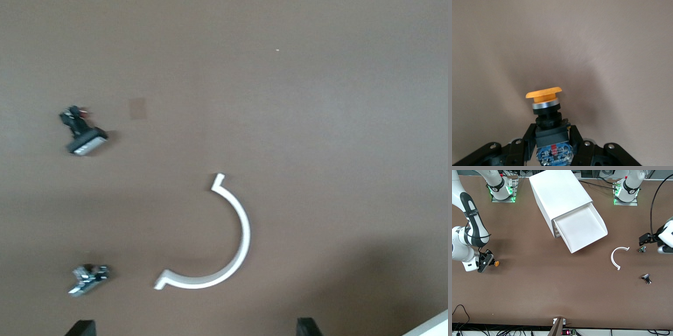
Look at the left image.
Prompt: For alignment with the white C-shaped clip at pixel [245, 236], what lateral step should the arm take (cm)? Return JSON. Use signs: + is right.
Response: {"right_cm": 4.8}

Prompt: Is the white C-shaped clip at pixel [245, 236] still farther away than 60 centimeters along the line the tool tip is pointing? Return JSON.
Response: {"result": false}

